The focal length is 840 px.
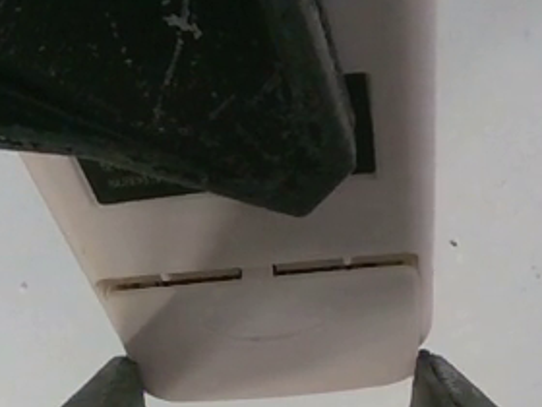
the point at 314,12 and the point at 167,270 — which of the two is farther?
the point at 167,270

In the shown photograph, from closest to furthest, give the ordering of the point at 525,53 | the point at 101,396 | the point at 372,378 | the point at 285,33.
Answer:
the point at 285,33
the point at 101,396
the point at 372,378
the point at 525,53

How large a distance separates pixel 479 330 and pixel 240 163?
183 mm

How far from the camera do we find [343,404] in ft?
0.866

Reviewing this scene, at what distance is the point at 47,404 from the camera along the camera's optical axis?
10.61 inches

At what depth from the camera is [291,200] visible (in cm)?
9.9

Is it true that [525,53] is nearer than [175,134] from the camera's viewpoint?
No

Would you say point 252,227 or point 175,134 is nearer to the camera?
point 175,134

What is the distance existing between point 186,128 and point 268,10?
0.66 inches

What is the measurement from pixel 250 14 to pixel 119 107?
1.7 cm

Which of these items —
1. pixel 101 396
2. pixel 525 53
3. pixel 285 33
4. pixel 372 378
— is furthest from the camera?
pixel 525 53

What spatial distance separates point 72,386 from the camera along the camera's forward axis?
26.8cm

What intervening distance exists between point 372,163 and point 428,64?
0.049 feet

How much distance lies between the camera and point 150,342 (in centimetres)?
13.6

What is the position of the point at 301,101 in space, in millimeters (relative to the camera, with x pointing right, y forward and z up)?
(3, 87, 10)

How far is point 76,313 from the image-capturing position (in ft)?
0.859

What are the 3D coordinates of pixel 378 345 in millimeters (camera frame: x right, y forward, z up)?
(18, 139, -24)

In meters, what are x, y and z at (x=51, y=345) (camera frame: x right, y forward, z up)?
(-0.070, 0.265, -0.046)

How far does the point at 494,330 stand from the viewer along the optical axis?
0.256m

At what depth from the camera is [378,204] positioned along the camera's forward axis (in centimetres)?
11.4

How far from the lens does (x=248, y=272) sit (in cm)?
12.5

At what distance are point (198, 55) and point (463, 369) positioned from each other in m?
0.202

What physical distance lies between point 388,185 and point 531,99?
0.481 feet
